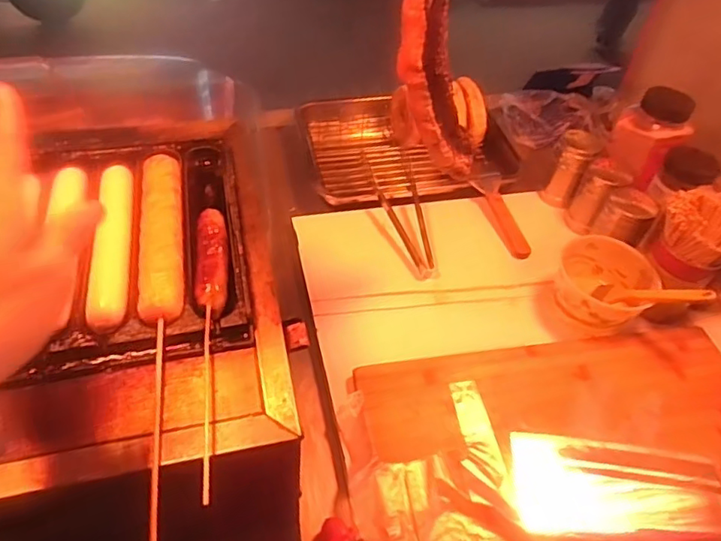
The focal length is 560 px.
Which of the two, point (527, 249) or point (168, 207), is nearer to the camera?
point (168, 207)

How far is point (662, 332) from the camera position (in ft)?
2.381

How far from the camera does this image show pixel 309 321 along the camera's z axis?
28.70 inches

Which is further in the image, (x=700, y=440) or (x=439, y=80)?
(x=700, y=440)

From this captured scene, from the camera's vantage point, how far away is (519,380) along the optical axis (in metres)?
0.670

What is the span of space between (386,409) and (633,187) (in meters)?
0.451

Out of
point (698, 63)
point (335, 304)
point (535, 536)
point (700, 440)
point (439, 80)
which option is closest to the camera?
point (439, 80)

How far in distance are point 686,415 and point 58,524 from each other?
2.086ft

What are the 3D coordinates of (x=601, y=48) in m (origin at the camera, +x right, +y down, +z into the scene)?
(1.096, -1.025, 2.489)

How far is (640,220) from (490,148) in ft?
0.960

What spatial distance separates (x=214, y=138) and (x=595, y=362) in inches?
19.56

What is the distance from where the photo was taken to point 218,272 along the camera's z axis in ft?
1.354

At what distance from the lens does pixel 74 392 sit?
358 millimetres

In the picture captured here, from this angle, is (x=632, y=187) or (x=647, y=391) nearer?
(x=647, y=391)

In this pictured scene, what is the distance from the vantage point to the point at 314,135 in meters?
0.953

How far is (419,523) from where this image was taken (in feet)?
1.852

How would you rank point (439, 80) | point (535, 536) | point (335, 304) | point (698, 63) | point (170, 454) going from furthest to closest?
point (698, 63)
point (335, 304)
point (535, 536)
point (439, 80)
point (170, 454)

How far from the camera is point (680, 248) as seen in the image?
660 mm

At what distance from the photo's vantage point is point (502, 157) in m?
0.939

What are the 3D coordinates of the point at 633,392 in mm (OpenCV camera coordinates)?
(302, 131, 653)

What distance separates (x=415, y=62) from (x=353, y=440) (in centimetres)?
39.1

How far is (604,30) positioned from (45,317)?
2704 mm

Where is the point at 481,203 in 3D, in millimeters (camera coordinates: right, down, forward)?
(184, -107, 862)
